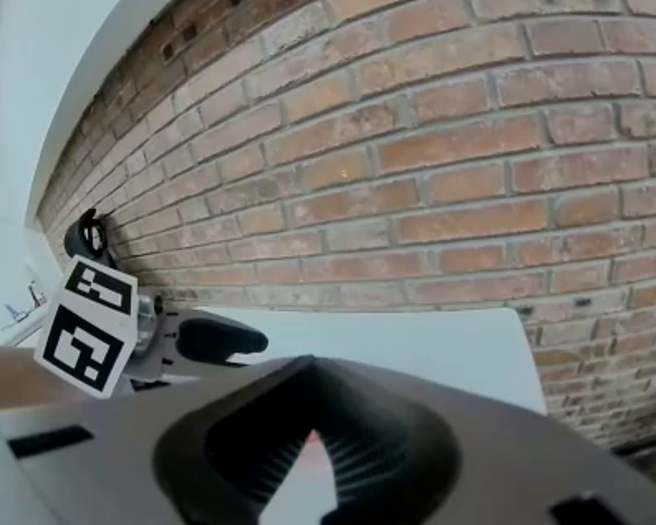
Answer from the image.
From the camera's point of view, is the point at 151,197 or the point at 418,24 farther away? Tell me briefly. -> That would be the point at 151,197.
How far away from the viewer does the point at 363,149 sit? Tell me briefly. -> It's about 34.1cm away.
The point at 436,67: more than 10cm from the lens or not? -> Yes.
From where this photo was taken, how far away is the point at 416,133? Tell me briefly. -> Maybe 30.4cm.
